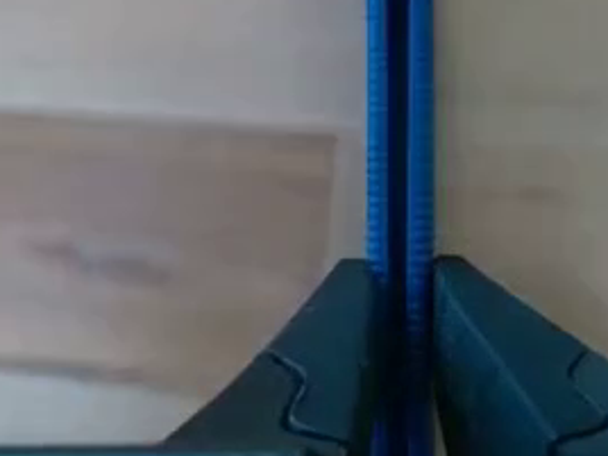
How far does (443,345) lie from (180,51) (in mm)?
64

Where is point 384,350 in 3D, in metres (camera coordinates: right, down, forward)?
(0.011, 0.016, 0.098)

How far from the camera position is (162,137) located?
0.389 feet

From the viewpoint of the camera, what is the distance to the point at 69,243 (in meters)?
0.123

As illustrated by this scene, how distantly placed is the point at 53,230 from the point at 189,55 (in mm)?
37

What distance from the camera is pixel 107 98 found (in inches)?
4.79

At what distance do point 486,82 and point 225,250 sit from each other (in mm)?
47

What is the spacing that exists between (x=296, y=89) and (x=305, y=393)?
58 mm

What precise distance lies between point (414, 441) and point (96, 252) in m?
0.059

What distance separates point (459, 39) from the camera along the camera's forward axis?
0.345ft

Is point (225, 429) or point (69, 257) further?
point (69, 257)

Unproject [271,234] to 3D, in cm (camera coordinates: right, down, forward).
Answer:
(-0.5, 0.1, 11.2)

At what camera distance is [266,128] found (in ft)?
0.370

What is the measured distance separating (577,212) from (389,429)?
4.1 centimetres

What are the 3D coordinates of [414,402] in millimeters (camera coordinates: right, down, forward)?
(14, 22, 95)

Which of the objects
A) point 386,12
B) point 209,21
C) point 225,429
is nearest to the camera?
point 225,429

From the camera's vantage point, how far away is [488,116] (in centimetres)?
10.5

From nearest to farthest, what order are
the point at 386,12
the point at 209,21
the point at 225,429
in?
the point at 225,429, the point at 386,12, the point at 209,21

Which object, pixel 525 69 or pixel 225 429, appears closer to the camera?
pixel 225 429

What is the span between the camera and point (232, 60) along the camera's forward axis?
0.378 feet

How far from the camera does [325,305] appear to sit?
0.286ft

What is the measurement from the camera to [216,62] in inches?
4.57

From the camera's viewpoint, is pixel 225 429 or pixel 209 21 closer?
pixel 225 429
